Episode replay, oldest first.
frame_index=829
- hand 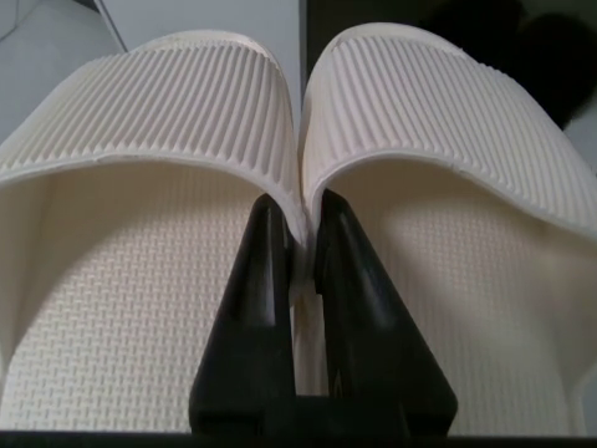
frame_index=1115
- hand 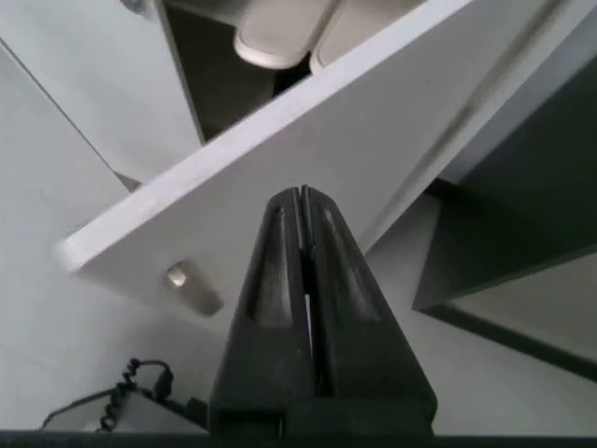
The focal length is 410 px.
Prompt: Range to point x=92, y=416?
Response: About 879 millimetres.

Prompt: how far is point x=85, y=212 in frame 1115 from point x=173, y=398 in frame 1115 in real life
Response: About 498 millimetres.

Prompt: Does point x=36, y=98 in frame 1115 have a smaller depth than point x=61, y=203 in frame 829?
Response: No.

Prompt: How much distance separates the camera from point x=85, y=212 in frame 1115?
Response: About 972 millimetres.

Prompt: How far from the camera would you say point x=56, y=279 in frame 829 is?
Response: About 186 millimetres.

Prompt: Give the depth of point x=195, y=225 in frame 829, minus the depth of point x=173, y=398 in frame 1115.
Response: -649 millimetres.

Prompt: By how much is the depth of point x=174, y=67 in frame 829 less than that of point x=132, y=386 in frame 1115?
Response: 687 millimetres.

